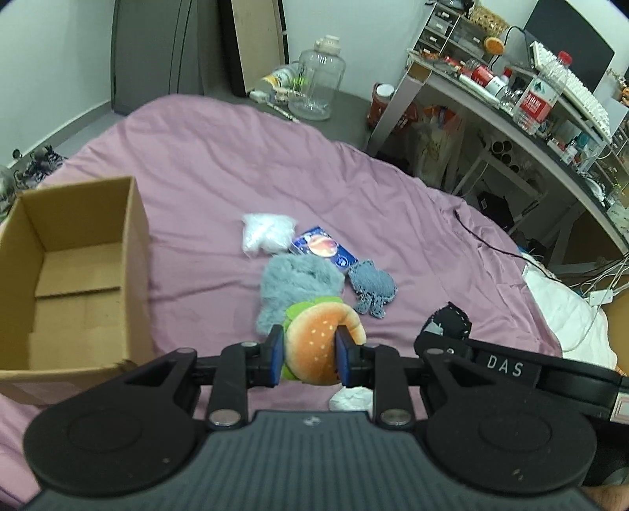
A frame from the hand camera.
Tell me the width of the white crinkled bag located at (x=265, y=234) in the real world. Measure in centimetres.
6.3 centimetres
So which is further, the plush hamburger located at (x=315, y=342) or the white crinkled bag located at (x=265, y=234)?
the white crinkled bag
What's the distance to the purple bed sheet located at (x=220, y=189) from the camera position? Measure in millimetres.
399 millimetres
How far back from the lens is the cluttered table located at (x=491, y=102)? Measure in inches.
17.1 inches
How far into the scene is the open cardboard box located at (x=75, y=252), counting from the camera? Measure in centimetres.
26.8 centimetres
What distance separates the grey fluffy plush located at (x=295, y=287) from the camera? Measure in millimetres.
247 millimetres
